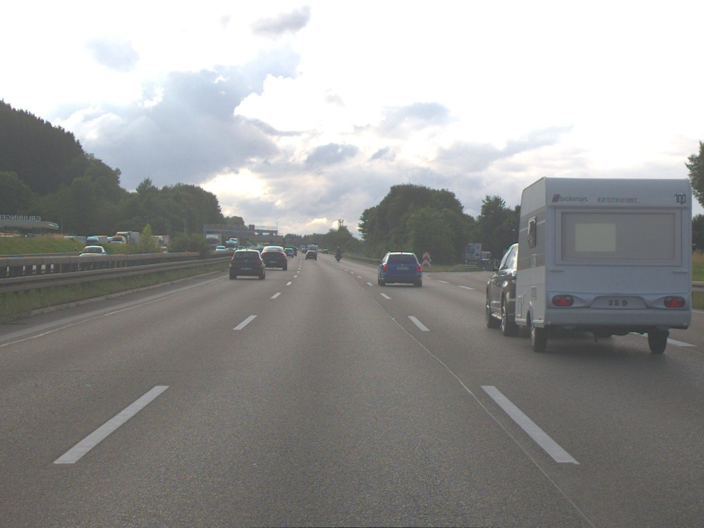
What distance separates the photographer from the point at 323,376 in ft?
58.9

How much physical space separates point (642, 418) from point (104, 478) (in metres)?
5.80

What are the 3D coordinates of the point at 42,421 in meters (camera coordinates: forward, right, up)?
(13.10, -2.68, -1.36)

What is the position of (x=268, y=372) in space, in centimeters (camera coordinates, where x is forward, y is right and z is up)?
(1842, -102, -132)

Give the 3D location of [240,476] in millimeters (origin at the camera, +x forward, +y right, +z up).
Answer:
(10186, -756, -1426)

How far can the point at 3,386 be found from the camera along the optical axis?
16.4 meters

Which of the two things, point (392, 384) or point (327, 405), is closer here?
point (327, 405)

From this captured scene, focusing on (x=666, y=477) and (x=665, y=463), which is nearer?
(x=666, y=477)

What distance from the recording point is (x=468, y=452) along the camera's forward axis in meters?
11.2

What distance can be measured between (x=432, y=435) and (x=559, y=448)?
4.01ft

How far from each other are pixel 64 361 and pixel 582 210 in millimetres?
7037

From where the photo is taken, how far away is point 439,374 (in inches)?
722

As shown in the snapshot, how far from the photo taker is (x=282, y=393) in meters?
15.7

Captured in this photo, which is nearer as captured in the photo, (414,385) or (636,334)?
(414,385)

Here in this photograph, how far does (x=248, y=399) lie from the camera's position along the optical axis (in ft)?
49.5

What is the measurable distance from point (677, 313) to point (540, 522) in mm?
11407

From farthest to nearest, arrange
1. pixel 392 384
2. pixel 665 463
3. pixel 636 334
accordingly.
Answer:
pixel 636 334
pixel 392 384
pixel 665 463

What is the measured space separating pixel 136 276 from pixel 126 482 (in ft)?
144

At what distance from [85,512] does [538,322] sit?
14703mm

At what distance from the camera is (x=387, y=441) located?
12058 mm

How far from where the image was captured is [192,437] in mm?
12127

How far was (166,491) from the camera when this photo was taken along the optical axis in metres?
9.40

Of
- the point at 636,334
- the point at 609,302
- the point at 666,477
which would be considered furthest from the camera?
the point at 636,334
